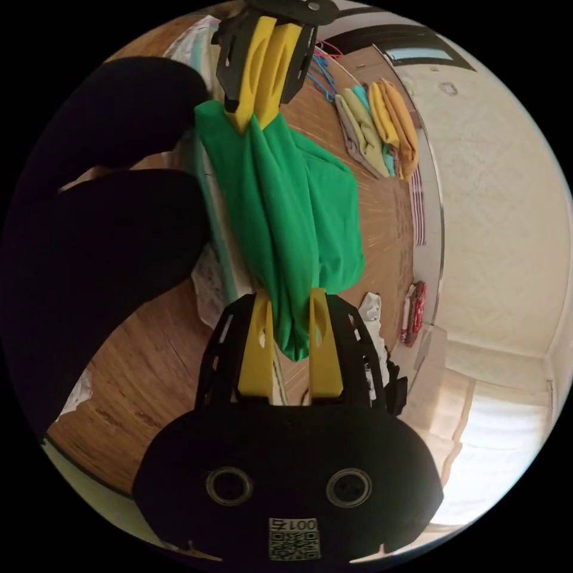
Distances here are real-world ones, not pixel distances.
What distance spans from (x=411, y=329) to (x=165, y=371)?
1871mm

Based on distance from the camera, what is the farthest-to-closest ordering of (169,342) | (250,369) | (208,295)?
(169,342) > (208,295) > (250,369)

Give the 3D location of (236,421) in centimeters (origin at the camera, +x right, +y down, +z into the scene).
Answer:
(-1.7, 4.2, 4.4)

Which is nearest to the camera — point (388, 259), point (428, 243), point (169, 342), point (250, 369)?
point (250, 369)

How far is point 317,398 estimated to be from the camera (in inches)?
2.27

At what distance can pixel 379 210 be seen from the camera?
561 millimetres

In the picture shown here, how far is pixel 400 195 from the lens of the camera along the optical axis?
2.848ft

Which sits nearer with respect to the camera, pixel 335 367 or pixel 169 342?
pixel 335 367

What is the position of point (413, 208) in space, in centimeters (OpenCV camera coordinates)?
(123.9, -81.4, 126.1)

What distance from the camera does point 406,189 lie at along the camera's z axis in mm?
1085

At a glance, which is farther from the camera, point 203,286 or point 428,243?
point 428,243

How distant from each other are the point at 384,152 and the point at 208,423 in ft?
1.90

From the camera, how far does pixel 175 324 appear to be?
58.2 centimetres

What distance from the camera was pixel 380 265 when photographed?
2.050 feet

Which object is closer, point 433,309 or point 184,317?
point 184,317

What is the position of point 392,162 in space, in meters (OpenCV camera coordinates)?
(0.308, -0.382, 0.350)

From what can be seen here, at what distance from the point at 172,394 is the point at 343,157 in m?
1.08

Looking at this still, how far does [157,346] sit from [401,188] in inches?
67.65

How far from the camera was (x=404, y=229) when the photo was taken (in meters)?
0.99

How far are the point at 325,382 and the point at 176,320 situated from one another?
0.70 meters

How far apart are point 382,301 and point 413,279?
1.28 meters

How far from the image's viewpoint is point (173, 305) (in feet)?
1.87

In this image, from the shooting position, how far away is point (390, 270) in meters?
0.75
